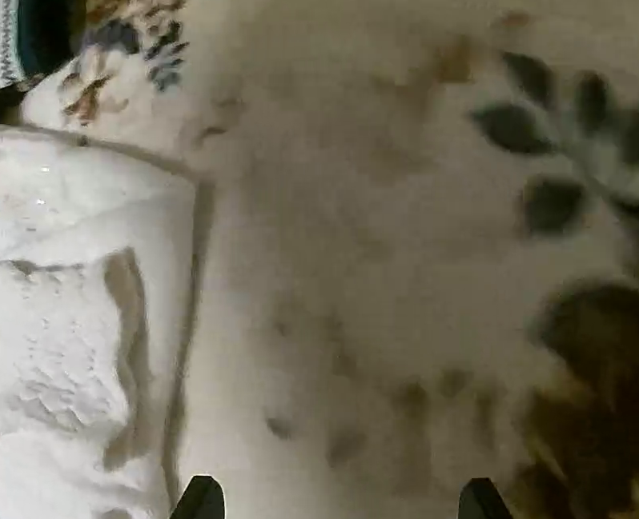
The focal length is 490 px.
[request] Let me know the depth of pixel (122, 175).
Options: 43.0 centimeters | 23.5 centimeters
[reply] 23.5 centimeters
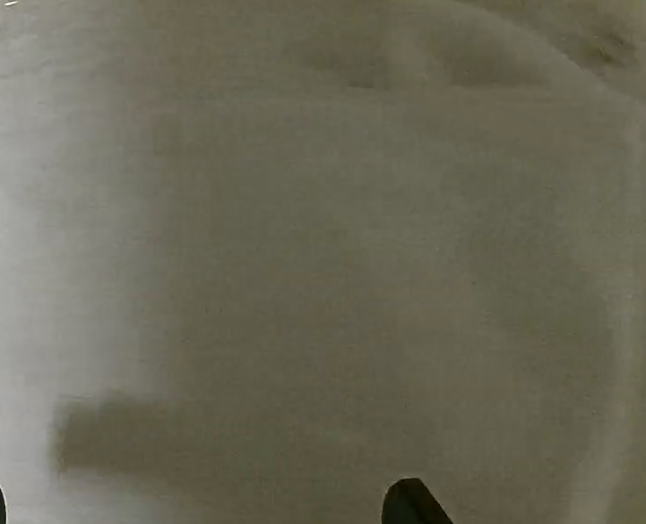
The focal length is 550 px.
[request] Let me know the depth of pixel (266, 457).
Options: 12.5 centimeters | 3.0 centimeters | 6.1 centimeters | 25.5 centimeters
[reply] 12.5 centimeters
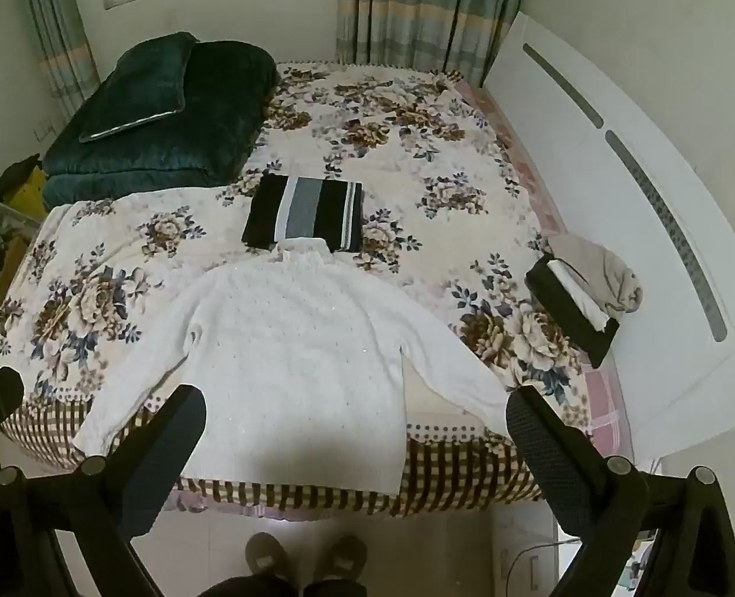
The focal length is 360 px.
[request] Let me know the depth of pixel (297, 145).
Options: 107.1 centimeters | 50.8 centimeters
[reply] 107.1 centimeters
